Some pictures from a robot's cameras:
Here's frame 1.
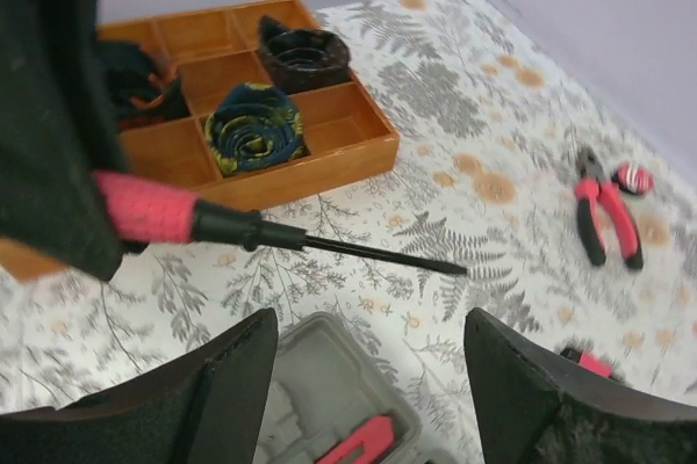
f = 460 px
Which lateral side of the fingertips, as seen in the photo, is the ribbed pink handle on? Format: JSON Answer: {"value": "left"}
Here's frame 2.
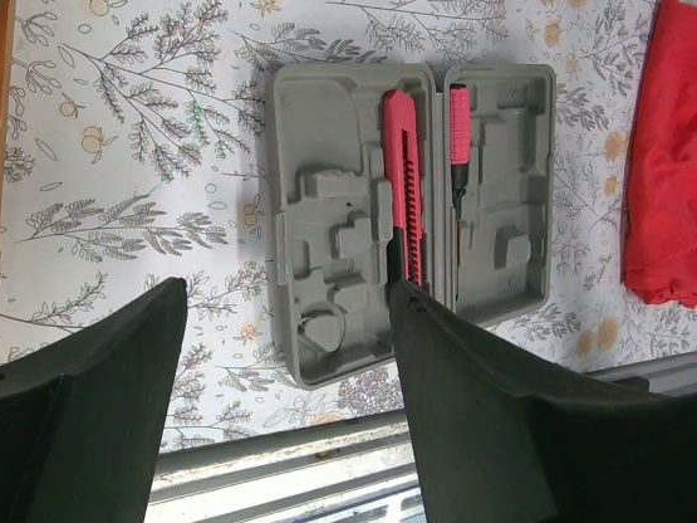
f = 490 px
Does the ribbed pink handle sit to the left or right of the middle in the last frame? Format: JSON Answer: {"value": "right"}
